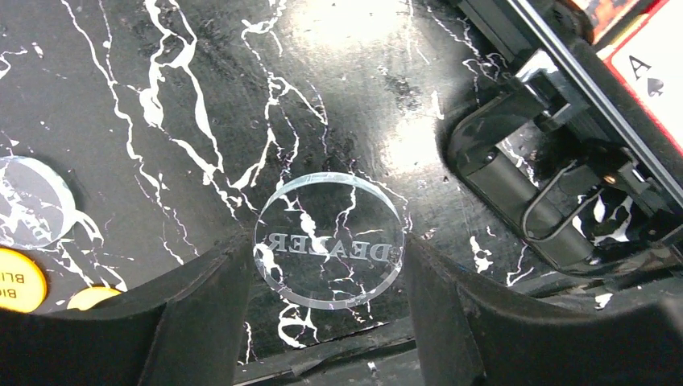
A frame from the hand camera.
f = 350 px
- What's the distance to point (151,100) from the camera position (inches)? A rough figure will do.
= 8
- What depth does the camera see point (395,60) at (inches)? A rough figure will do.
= 7
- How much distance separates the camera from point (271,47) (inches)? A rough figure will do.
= 7
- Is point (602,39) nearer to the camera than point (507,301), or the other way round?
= point (507,301)
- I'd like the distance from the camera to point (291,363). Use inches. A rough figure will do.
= 10
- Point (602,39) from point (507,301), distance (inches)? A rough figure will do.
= 6
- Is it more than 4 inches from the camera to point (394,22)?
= Yes
